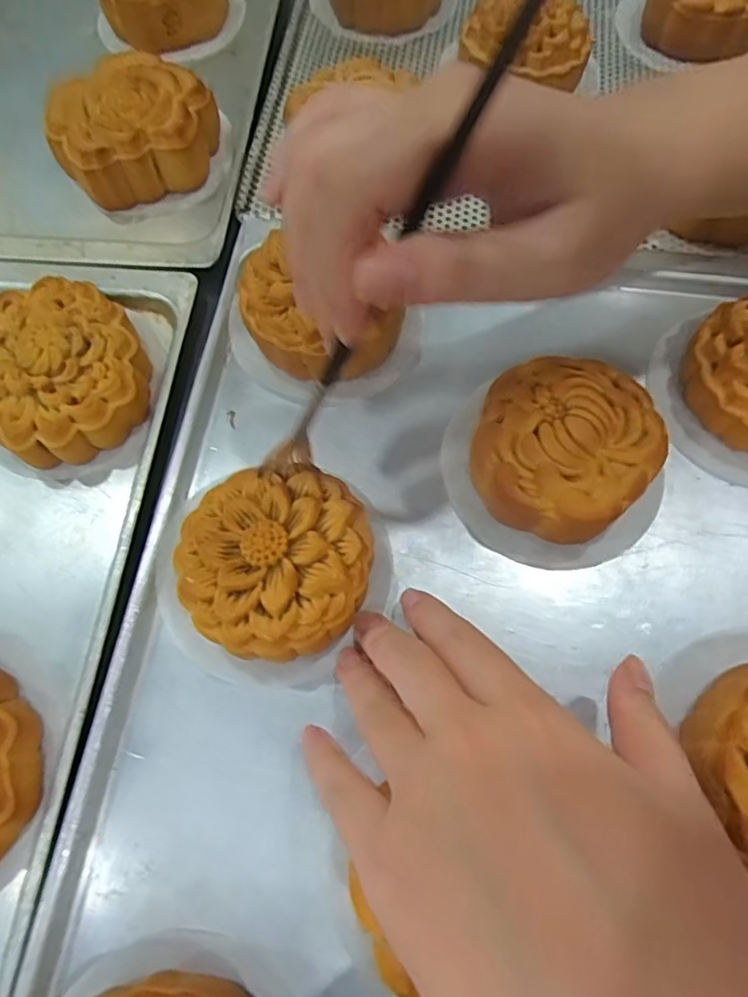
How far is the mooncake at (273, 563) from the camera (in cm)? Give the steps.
Edge pixels: (173, 562), (373, 562)
True span ≈ 7.9 cm
Apparent span = 373 - 173 = 200 px
Focal length ≈ 600 px
Distance = focal length × true span / apparent span = 600 × 7.9 / 200 = 23.7 cm
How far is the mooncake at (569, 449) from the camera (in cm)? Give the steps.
Edge pixels: (470, 449), (668, 449)
True span ≈ 8.4 cm
Apparent span = 668 - 470 = 198 px
Distance = focal length × true span / apparent span = 600 × 8.4 / 198 = 25.5 cm
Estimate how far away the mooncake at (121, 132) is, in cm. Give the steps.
Edge pixels: (44, 130), (219, 130)
True span ≈ 9.8 cm
Apparent span = 219 - 44 = 175 px
Distance = focal length × true span / apparent span = 600 × 9.8 / 175 = 33.6 cm
